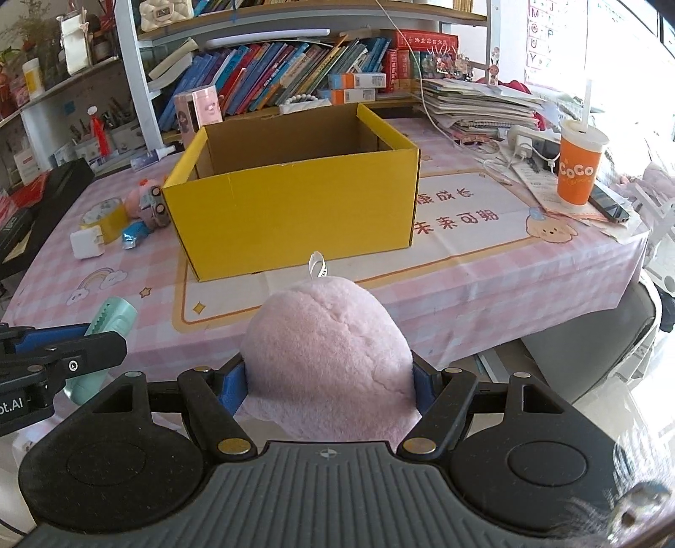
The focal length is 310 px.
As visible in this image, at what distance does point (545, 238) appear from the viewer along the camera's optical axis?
353 millimetres

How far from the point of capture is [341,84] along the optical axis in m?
0.69

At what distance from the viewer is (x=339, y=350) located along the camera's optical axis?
0.348 feet

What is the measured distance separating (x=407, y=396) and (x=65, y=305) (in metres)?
0.44

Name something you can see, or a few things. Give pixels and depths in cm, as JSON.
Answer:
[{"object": "dark chair", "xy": [591, 346], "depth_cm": 64.8}, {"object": "open yellow cardboard box", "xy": [291, 207], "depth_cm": 28.7}, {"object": "pink plush toy", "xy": [329, 354], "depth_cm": 10.5}]

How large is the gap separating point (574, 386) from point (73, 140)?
5.951 feet

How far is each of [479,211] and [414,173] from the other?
0.582 feet

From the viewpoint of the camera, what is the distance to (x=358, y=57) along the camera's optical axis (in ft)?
2.28

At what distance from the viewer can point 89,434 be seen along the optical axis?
0.05 m

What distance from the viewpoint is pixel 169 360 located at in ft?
0.91

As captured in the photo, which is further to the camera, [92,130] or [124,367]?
[92,130]

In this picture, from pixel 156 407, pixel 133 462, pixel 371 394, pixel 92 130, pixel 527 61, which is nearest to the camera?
pixel 133 462

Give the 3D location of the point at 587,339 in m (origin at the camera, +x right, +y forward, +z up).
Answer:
(0.753, 0.665, -0.169)

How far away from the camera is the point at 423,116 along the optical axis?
0.75 m

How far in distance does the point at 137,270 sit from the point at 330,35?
30.53 inches

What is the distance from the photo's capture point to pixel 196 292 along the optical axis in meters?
0.32

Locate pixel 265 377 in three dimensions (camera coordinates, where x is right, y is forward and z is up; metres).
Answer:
(-0.021, 0.109, -0.035)

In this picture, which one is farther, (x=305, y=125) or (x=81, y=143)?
(x=81, y=143)
